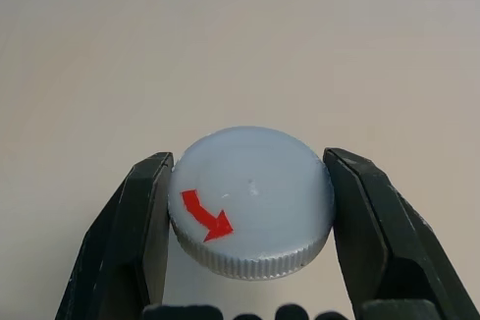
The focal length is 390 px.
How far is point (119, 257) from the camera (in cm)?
8.1
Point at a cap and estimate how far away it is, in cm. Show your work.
Position in the image: (252, 201)
Edges: (168, 203), (333, 203)
Span in the image = 333 - 168 = 165 px
Physical span: about 4.8 cm
Distance = focal length * physical span / span in the image = 390 * 4.8 / 165 = 11.3 cm
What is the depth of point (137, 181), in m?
0.11
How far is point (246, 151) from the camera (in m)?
0.12
